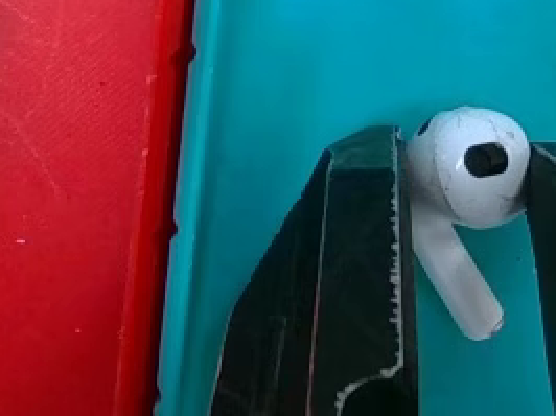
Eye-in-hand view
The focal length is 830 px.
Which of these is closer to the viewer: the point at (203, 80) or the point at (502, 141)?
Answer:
The point at (203, 80) is closest.
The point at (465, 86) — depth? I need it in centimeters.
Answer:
That's 10.5 cm.
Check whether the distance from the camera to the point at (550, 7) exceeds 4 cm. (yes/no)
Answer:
yes
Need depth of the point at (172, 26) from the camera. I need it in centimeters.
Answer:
The depth is 7.5 cm.
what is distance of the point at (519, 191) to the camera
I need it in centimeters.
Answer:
I'd estimate 9.8 cm.
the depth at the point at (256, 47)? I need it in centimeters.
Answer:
Roughly 10.3 cm from the viewpoint.
